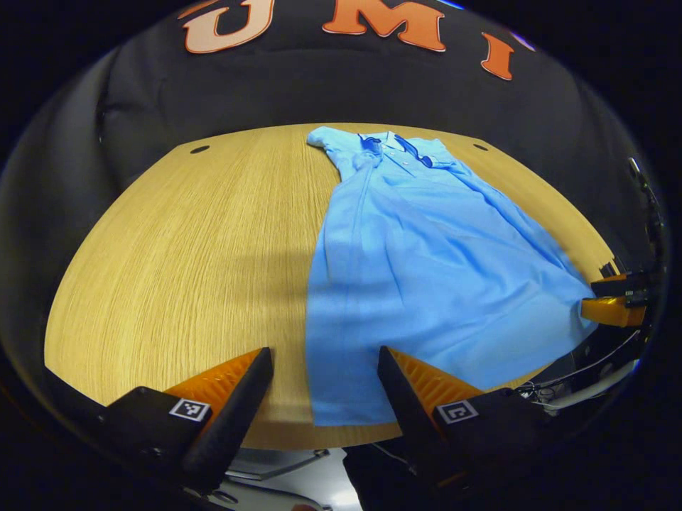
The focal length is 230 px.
Tell me the distance from the camera to the shirt at <433, 276>. Answer: I'd say 19.6 cm.
Tell me the distance from the camera to point <280, 238>. Answer: I'd say 23.9 cm.
Tell me the distance from the camera to point <326, 133>. Answer: I'd say 40.8 cm.
Tell me the distance from the camera to point <250, 379>. Answer: I'd say 10.0 cm.
